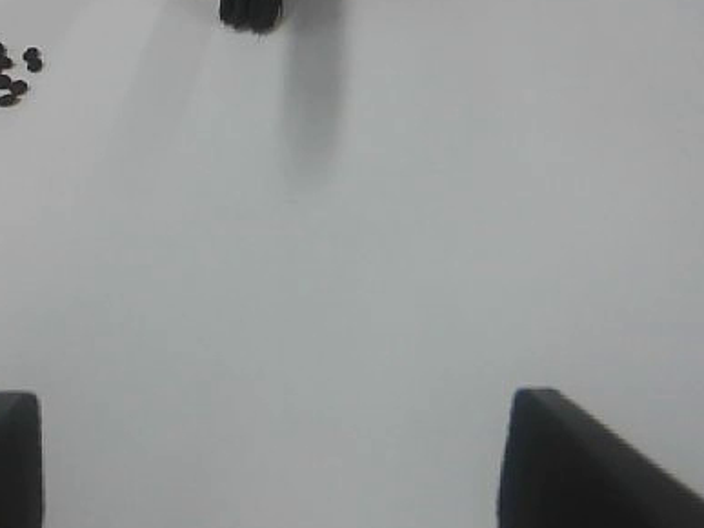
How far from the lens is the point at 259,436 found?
1.226 feet

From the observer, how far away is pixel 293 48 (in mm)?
513

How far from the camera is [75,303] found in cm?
40.5

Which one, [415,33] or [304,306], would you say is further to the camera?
[415,33]

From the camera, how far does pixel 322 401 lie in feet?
1.262

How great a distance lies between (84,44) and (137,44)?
0.030m

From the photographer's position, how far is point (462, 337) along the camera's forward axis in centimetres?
40.7

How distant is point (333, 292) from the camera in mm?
417

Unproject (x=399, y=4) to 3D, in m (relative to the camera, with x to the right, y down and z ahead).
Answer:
(0.028, -0.154, 0.540)

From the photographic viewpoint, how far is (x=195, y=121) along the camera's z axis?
47.6cm

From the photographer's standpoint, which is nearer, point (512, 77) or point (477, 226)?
point (477, 226)

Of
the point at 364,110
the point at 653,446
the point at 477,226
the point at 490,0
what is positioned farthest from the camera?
the point at 490,0

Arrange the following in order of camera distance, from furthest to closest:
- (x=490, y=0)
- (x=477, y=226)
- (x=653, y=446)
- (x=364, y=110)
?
(x=490, y=0) → (x=364, y=110) → (x=477, y=226) → (x=653, y=446)

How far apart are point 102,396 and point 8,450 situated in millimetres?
291

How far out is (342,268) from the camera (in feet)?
1.394

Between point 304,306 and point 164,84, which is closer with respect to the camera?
point 304,306

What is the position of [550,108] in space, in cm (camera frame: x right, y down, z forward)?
(10.5, -8.3, 49.3)

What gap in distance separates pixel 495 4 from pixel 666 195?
0.526 ft

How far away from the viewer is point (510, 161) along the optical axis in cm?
46.9

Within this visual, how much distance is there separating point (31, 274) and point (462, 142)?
8.87 inches

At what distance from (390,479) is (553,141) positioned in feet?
0.676

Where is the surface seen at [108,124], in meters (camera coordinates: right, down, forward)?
(-0.129, -0.074, 0.471)

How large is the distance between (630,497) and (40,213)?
387 mm
